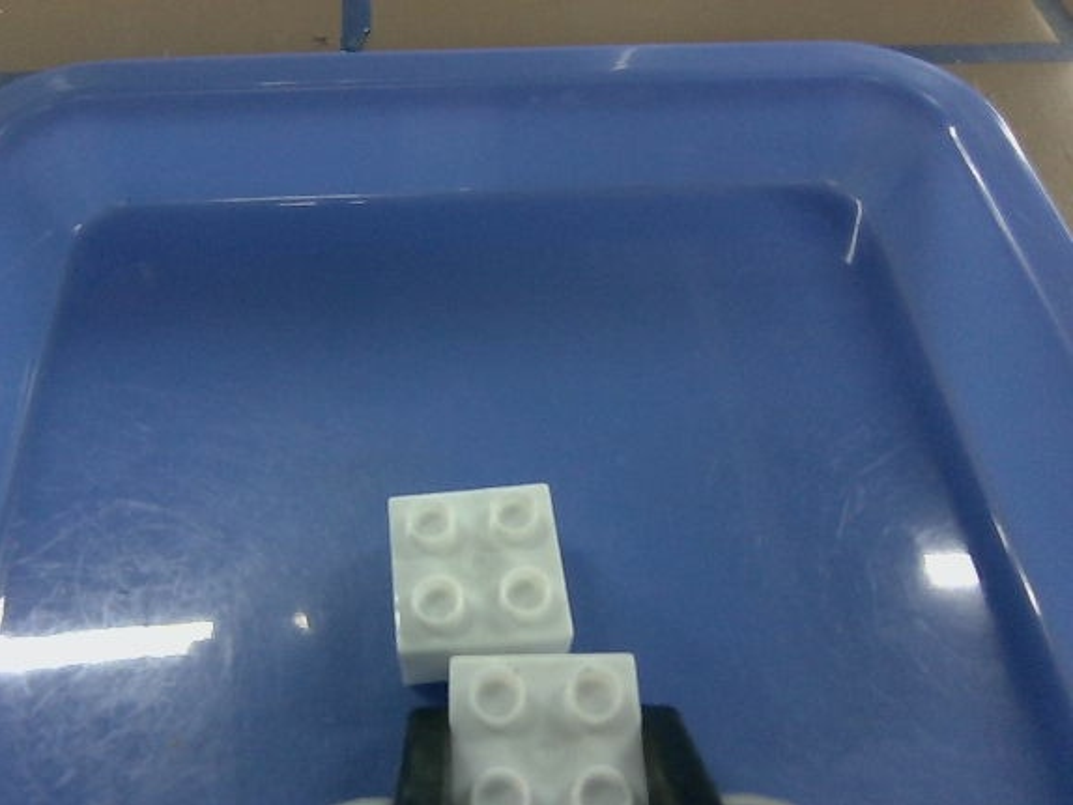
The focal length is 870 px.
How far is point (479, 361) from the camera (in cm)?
21.4
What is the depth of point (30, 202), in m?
0.223
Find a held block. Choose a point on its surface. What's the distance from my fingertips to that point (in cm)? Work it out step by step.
Where the fingertips would meet: pixel (542, 761), depth ≈ 16.0 cm
Held block: pixel (548, 757), depth ≈ 13.9 cm
Forward = object depth − fingertip depth = 13.9 − 16.0 = -2.1 cm
Right of the fingertips ≈ -0.1 cm
Down from the fingertips ≈ -0.8 cm
Total distance = √(forward² + right² + down²) = √((-2.1)² + (-0.1)² + (-0.8)²) = 2.2 cm
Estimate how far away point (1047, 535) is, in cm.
18.0
